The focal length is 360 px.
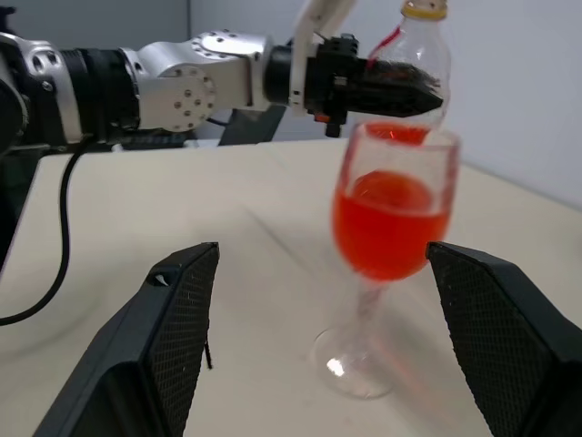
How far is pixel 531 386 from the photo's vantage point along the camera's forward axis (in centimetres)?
6.1

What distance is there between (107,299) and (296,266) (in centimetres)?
18.1

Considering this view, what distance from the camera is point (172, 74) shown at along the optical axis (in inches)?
10.20

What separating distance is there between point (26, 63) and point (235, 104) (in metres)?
0.144

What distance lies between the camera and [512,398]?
66mm

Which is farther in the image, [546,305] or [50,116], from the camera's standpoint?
[50,116]

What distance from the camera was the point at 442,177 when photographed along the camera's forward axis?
7.15 inches

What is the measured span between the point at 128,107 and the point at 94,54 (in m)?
0.040

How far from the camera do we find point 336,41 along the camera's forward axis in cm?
26.5

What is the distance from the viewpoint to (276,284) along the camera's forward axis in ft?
1.132

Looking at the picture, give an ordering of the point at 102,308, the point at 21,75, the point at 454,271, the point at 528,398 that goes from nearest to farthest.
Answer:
the point at 528,398 → the point at 454,271 → the point at 21,75 → the point at 102,308

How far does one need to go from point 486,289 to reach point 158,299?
0.220 feet

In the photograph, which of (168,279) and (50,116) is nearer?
(168,279)

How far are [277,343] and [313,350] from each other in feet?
0.093

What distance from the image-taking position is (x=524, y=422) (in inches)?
2.51

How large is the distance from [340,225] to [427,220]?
47mm

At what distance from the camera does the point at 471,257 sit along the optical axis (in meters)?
0.082

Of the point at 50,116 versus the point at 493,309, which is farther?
the point at 50,116

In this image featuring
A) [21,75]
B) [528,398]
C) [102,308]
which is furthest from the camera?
[102,308]

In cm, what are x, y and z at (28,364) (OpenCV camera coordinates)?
(-17.9, 9.9, 24.2)

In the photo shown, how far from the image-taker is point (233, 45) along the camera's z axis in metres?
0.282

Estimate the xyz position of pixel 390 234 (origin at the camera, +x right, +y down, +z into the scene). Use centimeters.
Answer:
(5.4, 0.7, 18.8)

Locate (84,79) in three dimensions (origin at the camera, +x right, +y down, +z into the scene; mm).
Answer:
(-138, -95, 236)
